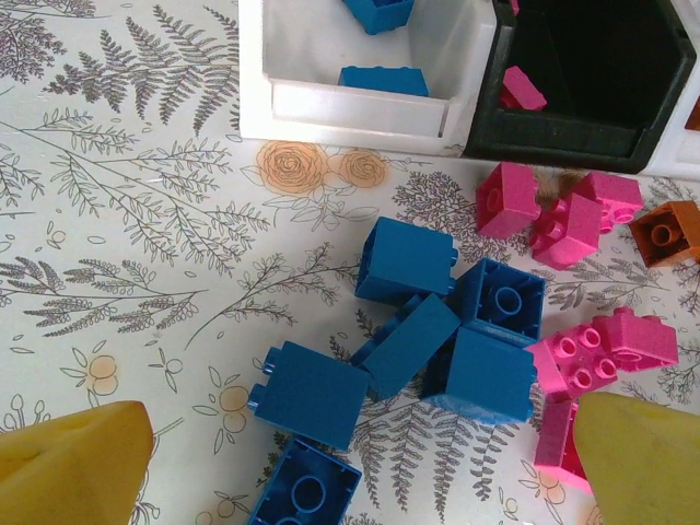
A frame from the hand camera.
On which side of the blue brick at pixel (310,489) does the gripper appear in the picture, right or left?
Right.

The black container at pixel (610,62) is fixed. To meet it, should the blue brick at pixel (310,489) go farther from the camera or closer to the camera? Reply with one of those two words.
Farther.

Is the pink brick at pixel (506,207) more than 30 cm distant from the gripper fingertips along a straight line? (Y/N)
N.

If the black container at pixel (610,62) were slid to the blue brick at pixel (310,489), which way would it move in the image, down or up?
Down.

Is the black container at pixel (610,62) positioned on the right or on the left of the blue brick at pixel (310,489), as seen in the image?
Right.

